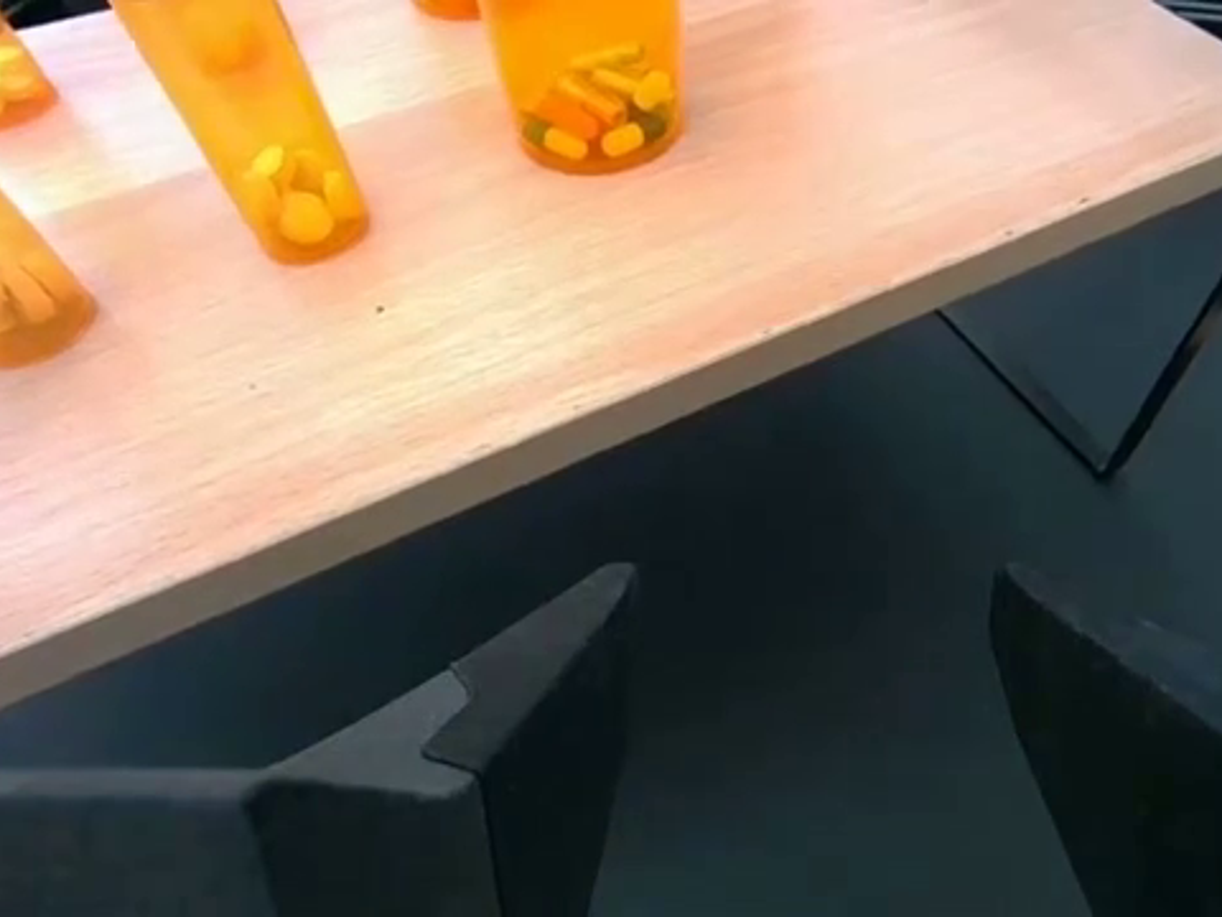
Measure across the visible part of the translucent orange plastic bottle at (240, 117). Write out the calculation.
True span ~ 2.3 cm
Opposite edges: (199, 143), (310, 75)
Span in pixels = sqrt((310 - 199)**2 + (143 - 75)**2) = 130 px
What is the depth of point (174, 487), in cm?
13.6
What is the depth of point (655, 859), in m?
0.237
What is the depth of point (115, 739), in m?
0.259
